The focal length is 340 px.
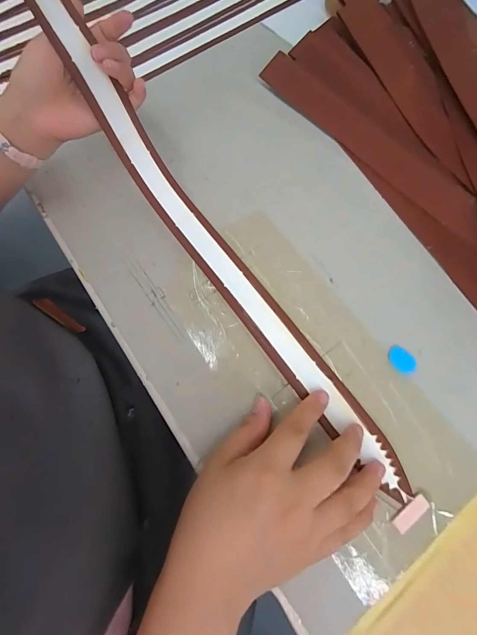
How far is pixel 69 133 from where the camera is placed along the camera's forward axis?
0.854 feet

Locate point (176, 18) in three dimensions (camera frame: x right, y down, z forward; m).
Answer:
(-0.085, -0.417, 0.377)

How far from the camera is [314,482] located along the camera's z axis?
26.6 centimetres

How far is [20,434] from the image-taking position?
0.739 ft

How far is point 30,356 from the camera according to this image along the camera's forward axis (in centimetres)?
25.5

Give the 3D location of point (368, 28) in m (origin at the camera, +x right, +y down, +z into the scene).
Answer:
(0.150, -0.333, 0.331)

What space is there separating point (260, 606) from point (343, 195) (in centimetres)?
98.7

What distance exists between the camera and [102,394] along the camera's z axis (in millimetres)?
311

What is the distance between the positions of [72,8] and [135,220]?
0.194 m

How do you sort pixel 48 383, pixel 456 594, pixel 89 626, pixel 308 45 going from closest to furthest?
pixel 89 626, pixel 48 383, pixel 456 594, pixel 308 45

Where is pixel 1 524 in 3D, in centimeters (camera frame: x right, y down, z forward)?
(-12.2, 9.9, 19.2)

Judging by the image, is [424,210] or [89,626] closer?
[89,626]

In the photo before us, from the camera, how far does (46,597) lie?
0.661 feet

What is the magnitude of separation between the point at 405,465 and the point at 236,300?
0.180 m

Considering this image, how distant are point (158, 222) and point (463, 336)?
295mm

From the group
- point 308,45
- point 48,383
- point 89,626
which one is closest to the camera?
point 89,626

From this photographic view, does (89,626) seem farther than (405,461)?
No

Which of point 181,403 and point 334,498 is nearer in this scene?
point 334,498

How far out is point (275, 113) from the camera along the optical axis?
1.142 feet

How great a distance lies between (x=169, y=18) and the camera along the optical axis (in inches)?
14.76

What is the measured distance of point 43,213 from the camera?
0.327m

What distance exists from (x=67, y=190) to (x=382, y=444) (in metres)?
0.380

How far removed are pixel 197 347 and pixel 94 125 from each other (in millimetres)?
227
